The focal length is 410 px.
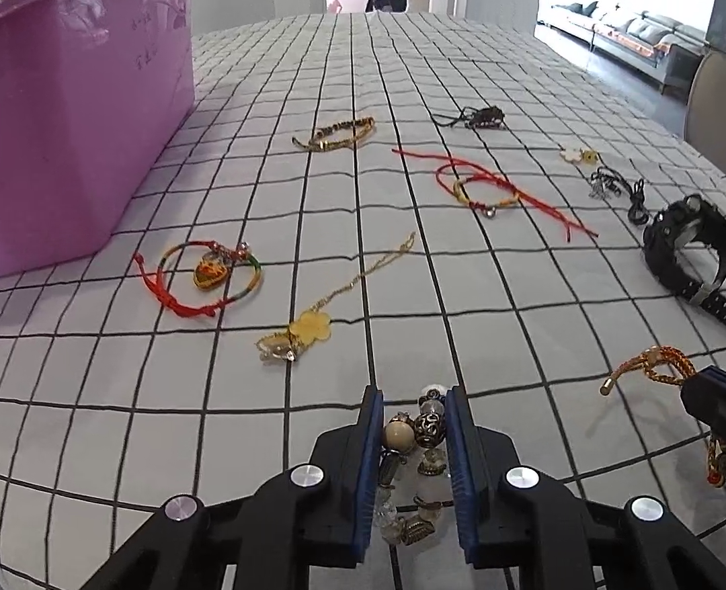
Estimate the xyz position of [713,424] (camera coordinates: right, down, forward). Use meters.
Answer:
(0.126, 0.048, 0.104)

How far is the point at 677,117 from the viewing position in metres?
2.749

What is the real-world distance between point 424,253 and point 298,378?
0.346ft

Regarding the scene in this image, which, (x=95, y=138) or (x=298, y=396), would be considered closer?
(x=298, y=396)

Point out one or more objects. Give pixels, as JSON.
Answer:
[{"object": "beaded bracelet", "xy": [410, 451]}, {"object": "yellow flower necklace", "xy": [312, 325]}, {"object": "purple bin", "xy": [31, 134]}, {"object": "red string bracelet", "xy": [198, 275]}]

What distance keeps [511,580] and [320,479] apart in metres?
0.098

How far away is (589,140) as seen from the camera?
1.188ft

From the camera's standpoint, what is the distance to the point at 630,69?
3.668 meters

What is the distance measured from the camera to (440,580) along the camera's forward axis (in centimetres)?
11.8

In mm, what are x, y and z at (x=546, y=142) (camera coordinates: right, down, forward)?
(174, -149, 349)

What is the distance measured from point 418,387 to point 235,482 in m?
0.088

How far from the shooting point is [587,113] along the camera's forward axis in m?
0.424

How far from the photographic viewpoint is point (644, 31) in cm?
353.7

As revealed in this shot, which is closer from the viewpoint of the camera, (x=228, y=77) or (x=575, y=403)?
(x=575, y=403)

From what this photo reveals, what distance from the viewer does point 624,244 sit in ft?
0.791

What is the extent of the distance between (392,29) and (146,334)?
2.738ft

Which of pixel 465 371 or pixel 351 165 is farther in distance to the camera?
pixel 351 165

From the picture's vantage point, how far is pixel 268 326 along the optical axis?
7.96 inches
